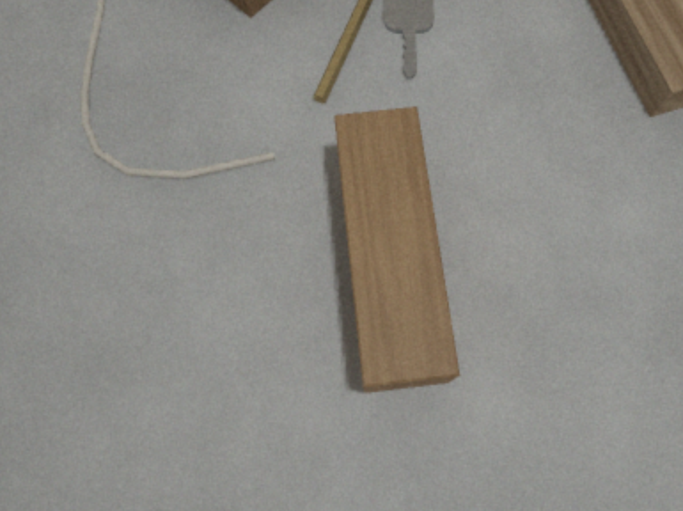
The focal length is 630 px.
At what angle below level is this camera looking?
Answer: 75°
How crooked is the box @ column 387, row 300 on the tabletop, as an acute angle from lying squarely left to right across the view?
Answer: 84°
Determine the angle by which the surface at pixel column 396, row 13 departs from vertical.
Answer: 90°
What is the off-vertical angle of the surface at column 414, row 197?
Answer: 90°
